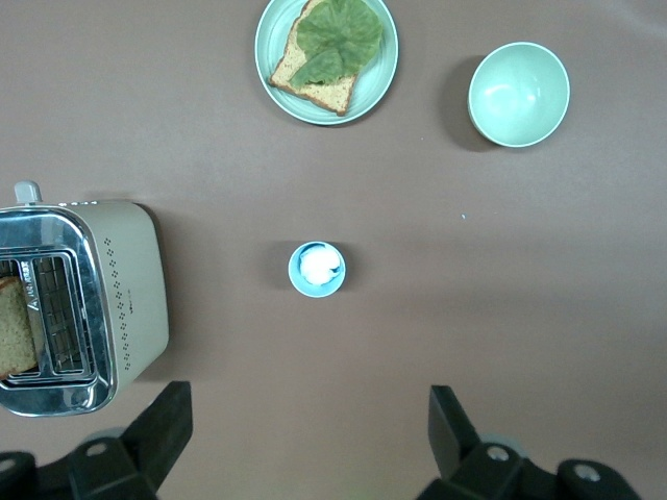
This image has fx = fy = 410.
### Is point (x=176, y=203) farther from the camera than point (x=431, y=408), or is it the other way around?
Point (x=176, y=203) lies farther out.

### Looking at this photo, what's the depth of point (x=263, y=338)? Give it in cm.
64.7 centimeters from the camera.

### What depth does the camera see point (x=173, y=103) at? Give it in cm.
Close to 59.1 centimeters.

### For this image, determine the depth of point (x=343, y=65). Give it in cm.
Around 55.0 centimeters.

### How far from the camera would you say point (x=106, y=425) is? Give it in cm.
It's roughly 67.2 centimeters from the lens.

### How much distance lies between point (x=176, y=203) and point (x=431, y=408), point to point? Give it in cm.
About 56.0 centimeters apart.

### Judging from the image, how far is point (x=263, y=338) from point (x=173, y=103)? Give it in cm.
I'd say 38.1 centimeters.

